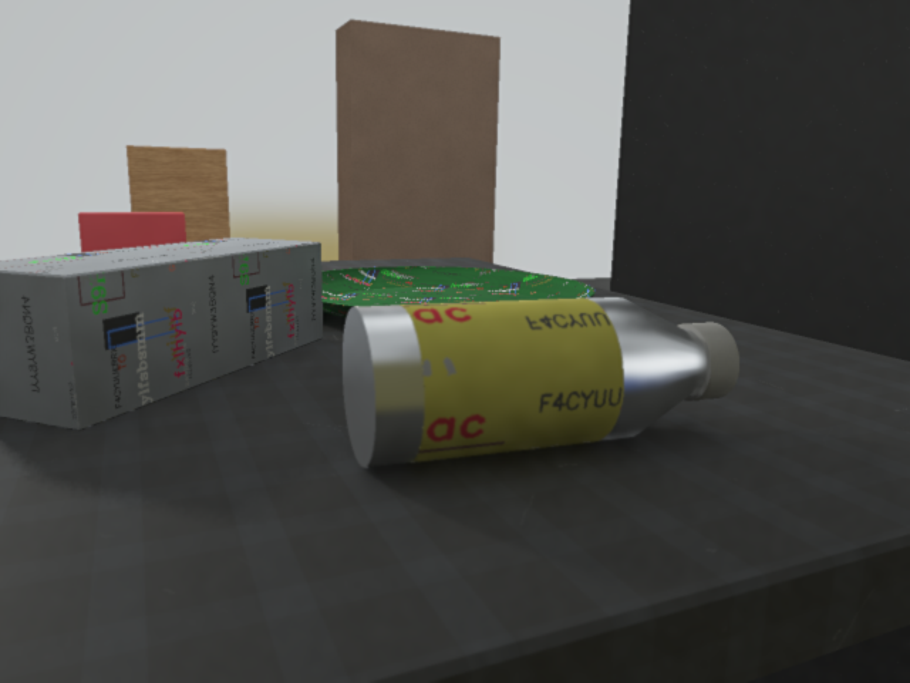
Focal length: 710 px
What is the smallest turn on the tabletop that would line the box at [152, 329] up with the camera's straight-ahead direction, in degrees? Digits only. 19
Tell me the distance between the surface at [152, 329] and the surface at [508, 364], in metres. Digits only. 0.157
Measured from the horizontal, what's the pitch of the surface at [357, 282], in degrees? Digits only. 22
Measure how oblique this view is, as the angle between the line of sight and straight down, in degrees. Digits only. 78
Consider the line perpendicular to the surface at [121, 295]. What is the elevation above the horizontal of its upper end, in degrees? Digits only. 0
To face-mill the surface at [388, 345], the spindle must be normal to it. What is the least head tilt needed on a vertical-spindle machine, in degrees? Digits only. 46
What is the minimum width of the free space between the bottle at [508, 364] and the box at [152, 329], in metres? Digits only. 0.091
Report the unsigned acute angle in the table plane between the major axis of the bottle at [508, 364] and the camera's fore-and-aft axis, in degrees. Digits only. 70
